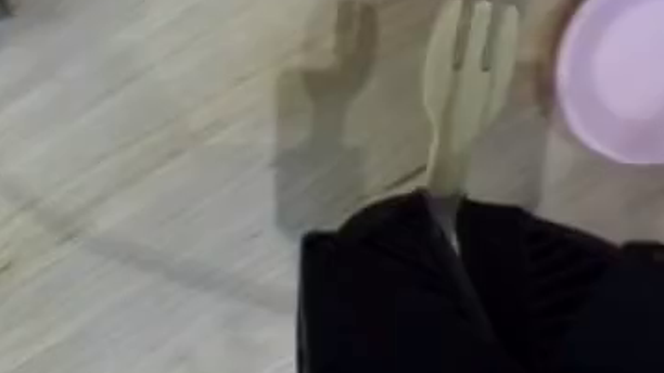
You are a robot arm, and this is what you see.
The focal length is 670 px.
the surface at [229, 82] distance from viewpoint ... 25.8 cm.
farther from viewpoint the surface at [238, 359] vs the surface at [199, 58] ... The surface at [238, 359].
depth reading for the surface at [178, 325] ... 29.1 cm.
the surface at [201, 82] depth ... 25.7 cm.
